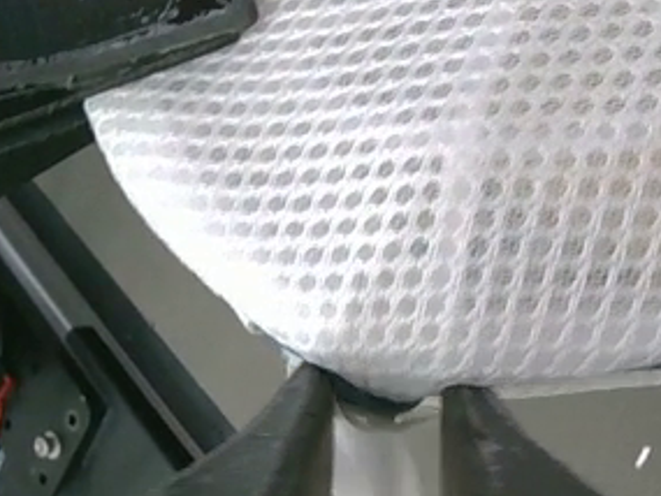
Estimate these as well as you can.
[request] Can you tell me which is farther away, the spot at pixel (504, 334) or the spot at pixel (175, 378)? Tell me briefly.
[reply] The farther one is the spot at pixel (175, 378).
[request] Estimate how far from the lens the spot at pixel (618, 84) is. Tell me briefly.
[reply] I'd estimate 128 mm.
[request] depth from camera for the spot at pixel (420, 383)
Tell me briefly.
[reply] 131 mm.
[request] Determine the distance from the spot at pixel (175, 378) to the spot at pixel (114, 418). Tell me briefly.
[reply] Best guess: 42 mm.
[request] Distance of the spot at pixel (114, 418) from the lens? Tell me briefly.
[reply] The camera is 446 mm from the spot at pixel (114, 418).
[request] How far is the spot at pixel (112, 307) from where the picture was taken? Tell me briefly.
[reply] Roughly 459 mm.
